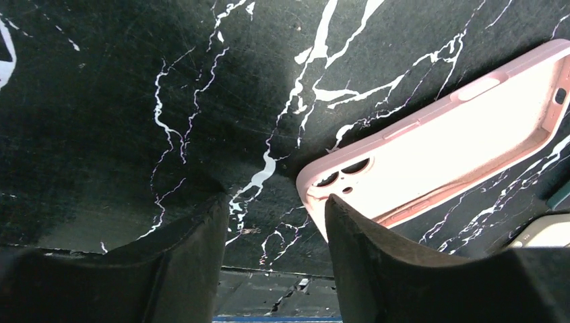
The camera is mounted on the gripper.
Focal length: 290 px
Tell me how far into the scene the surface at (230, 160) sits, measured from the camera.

approx. 13 cm

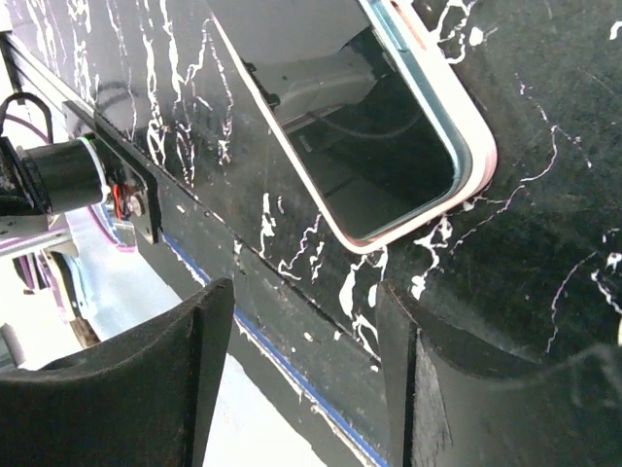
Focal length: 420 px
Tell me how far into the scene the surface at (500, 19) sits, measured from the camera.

approx. 11 cm

